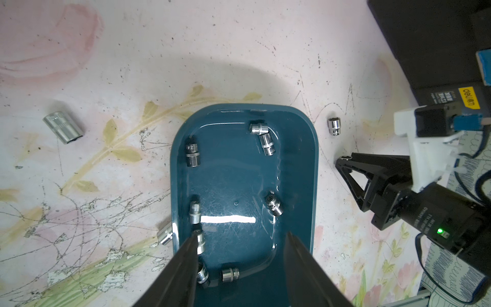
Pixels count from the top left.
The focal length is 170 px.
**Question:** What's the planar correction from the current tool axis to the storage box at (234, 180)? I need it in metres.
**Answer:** 0.011 m to the left and 0.058 m down

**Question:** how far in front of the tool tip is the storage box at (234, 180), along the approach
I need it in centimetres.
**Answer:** 13.6 cm

